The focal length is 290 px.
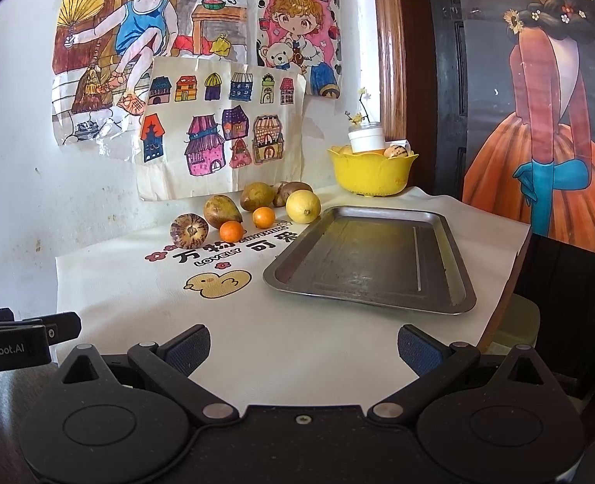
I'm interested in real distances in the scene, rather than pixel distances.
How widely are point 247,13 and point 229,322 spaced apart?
0.580 meters

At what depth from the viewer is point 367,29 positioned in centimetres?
62.3

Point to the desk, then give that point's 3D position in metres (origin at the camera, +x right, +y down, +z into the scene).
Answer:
[300,359], at (0.002, 0.081, 0.190)

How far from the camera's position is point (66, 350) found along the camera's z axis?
17.5cm

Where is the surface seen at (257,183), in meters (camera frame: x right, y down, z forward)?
(-0.074, -0.108, 0.531)

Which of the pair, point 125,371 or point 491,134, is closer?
point 125,371

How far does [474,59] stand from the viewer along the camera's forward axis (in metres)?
0.616

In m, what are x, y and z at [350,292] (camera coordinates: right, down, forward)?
(0.051, 0.048, 0.271)

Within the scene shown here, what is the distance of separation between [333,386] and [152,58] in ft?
1.730

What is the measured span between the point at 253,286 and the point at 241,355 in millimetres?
98

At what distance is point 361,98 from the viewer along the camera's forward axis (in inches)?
27.54

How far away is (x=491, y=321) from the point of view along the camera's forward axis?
0.212 m

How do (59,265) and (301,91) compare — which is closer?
(59,265)

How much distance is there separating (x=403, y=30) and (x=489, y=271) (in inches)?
25.40

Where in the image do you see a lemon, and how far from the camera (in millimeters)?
(303,206), 438 millimeters

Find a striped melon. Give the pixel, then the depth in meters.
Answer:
[189,230], 0.361 meters

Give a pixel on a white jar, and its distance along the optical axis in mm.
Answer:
(365, 137), 590 mm

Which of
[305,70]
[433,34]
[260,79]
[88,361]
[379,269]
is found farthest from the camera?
[433,34]

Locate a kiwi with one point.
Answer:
[292, 190]

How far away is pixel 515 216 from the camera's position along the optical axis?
687mm

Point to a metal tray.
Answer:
[372, 258]

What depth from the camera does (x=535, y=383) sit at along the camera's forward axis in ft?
0.180

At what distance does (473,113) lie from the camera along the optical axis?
2.252ft
